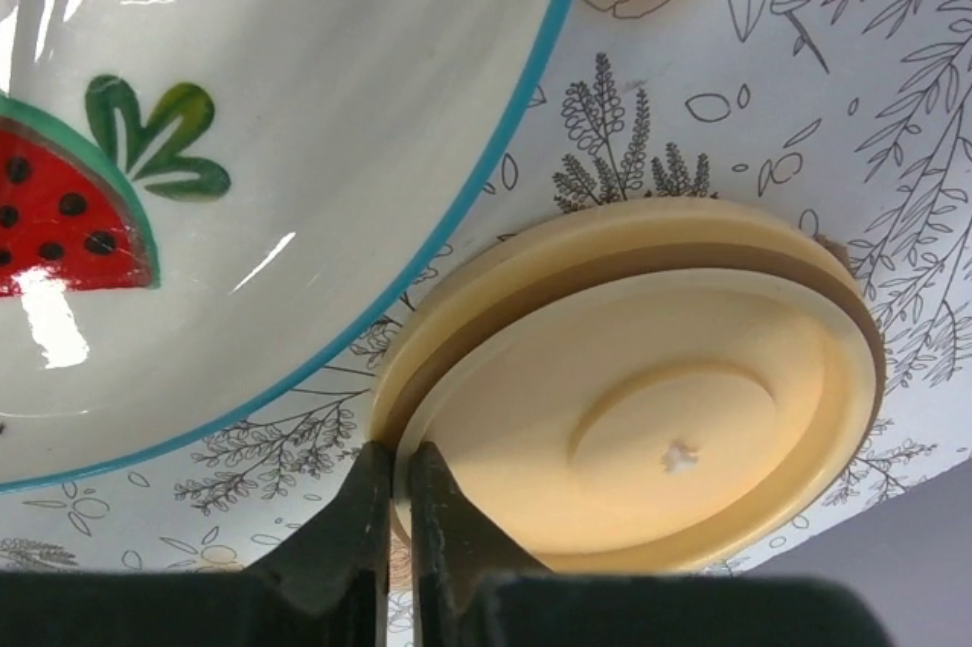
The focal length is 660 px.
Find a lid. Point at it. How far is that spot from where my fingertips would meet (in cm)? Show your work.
Where the fingertips would meet: pixel (401, 454), depth ≈ 14.9 cm
Lid: pixel (634, 373), depth ≈ 13.5 cm
Ahead = object depth - fingertip depth = 13.5 - 14.9 = -1.4 cm
Right of the fingertips ≈ 4.8 cm
Down from the fingertips ≈ -1.8 cm
Distance = sqrt(ahead^2 + right^2 + down^2) = sqrt((-1.4)^2 + 4.8^2 + (-1.8)^2) = 5.3 cm
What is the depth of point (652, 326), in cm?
12.7
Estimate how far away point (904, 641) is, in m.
0.213
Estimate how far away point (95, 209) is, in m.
0.101
